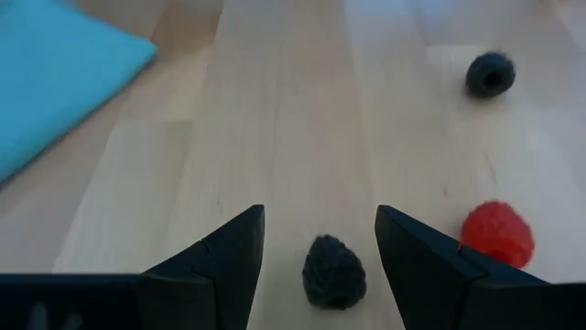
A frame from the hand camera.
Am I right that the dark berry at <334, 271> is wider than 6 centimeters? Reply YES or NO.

NO

